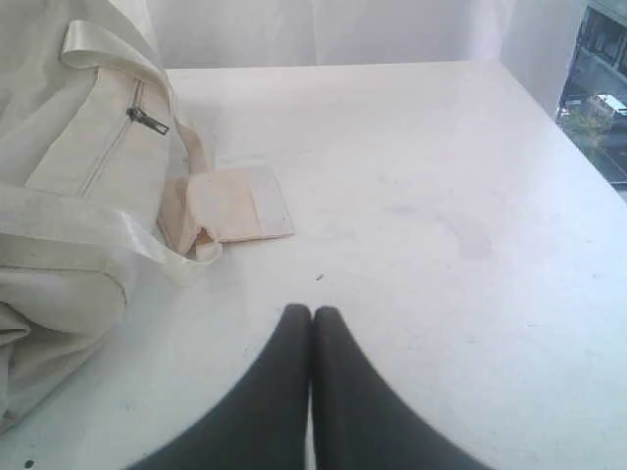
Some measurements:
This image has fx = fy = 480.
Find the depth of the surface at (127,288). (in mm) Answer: Its depth is about 298 millimeters.
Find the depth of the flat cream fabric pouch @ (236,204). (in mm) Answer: Its depth is about 423 millimeters.
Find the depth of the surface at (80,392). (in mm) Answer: Its depth is about 289 millimeters.
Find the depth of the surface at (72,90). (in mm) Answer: Its depth is about 384 millimeters.
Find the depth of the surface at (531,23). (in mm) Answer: Its depth is about 705 millimeters.
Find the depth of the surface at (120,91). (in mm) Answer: Its depth is about 395 millimeters.
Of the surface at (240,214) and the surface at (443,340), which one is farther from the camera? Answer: The surface at (240,214) lies farther out.
